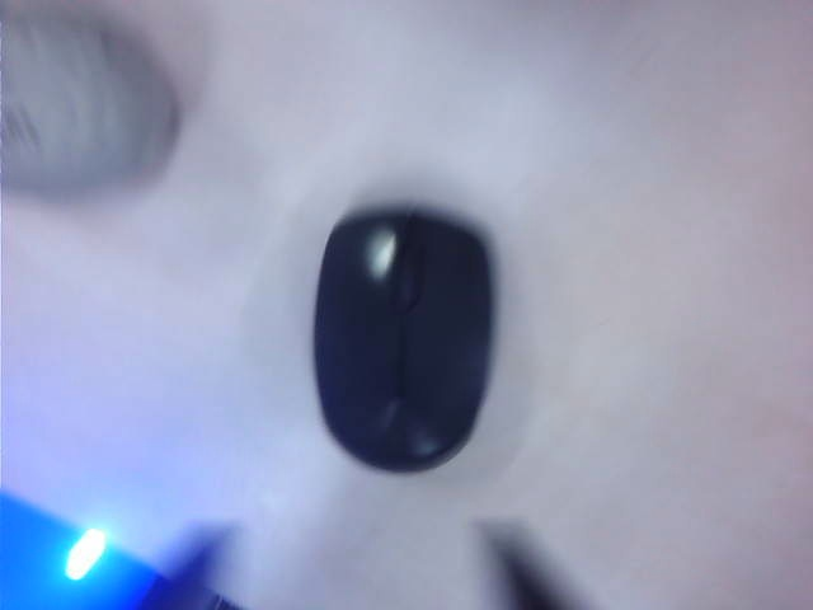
Horizontal move in the image needed to bring the grey ball to the black mouse: right.
The way the grey ball must go, vertically in the frame, to land at the black mouse is down.
